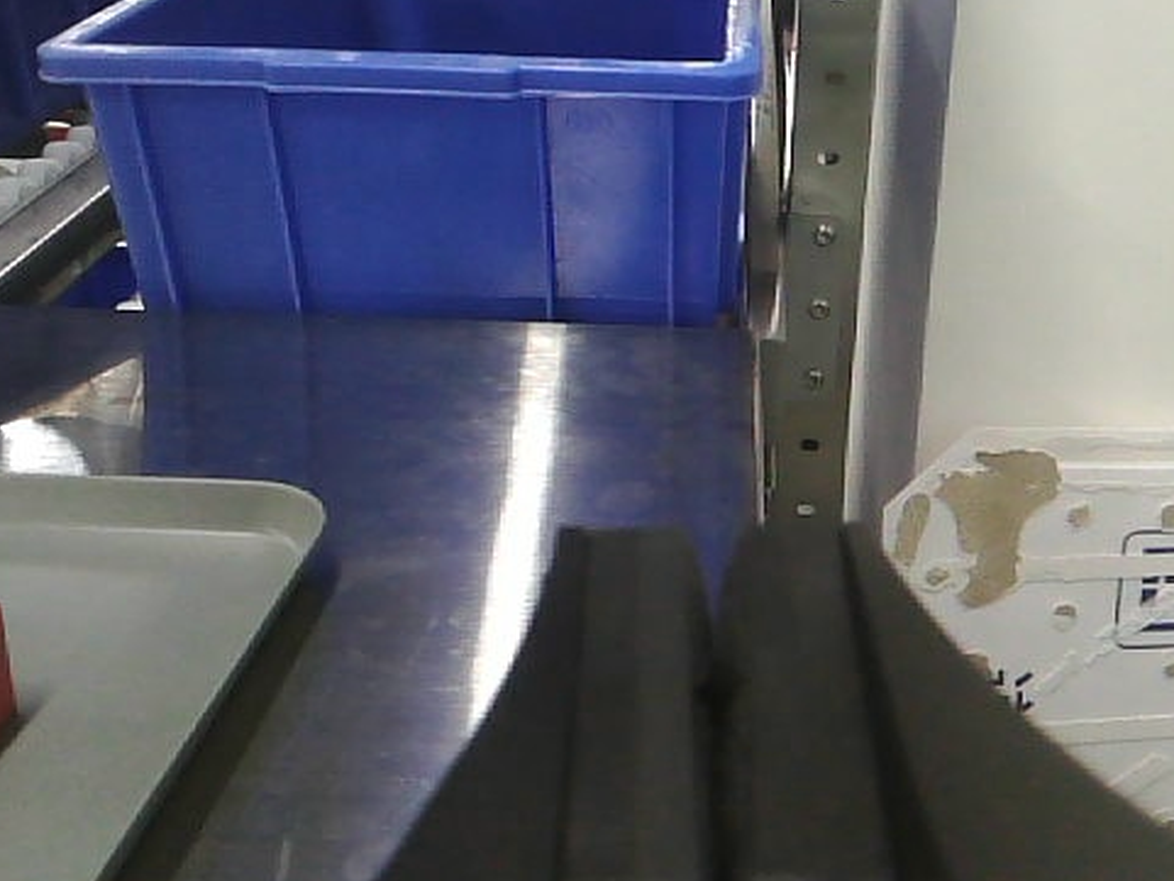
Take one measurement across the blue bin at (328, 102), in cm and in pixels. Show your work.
True span ~ 32.5 cm
Edges: (92, 96), (748, 115)
Apparent span = sqrt((748 - 92)**2 + (115 - 96)**2) = 656 px
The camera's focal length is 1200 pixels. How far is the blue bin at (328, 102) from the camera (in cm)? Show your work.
Depth = focal length * true span / apparent span = 1200 * 32.5 / 656 = 59.5 cm
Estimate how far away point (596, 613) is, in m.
0.097
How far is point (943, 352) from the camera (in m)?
0.857
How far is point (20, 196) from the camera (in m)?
0.824
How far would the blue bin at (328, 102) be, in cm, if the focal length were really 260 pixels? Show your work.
Depth = focal length * true span / apparent span = 260 * 32.5 / 656 = 12.9 cm
